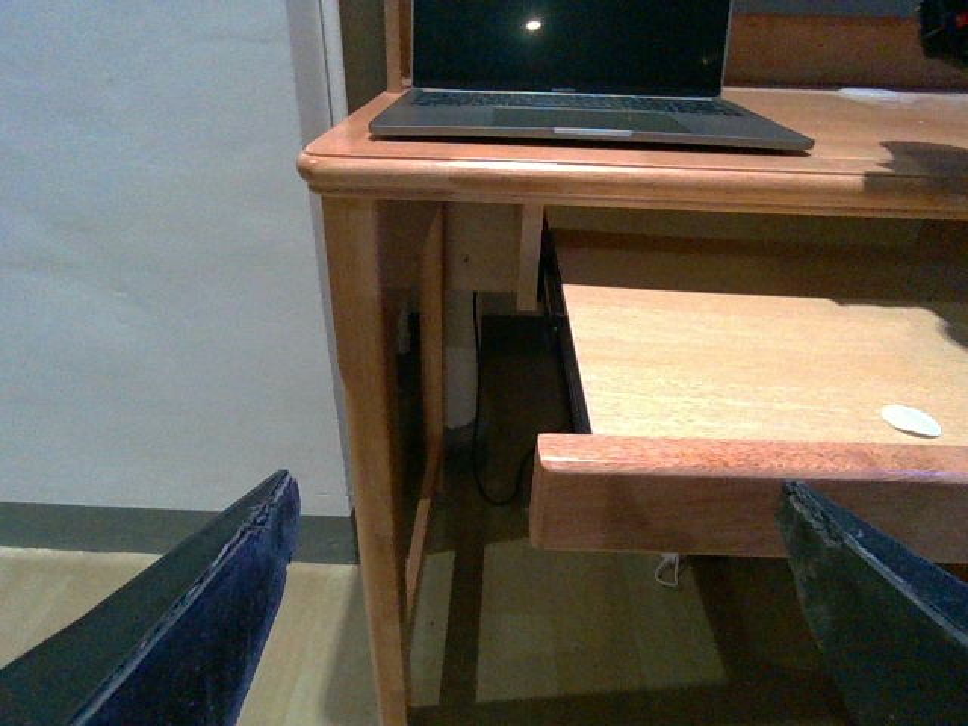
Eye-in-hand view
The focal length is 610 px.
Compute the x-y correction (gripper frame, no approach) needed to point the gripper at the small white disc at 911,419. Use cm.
right: 19.3; down: 9.2
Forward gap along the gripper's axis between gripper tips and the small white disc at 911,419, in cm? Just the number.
15.5
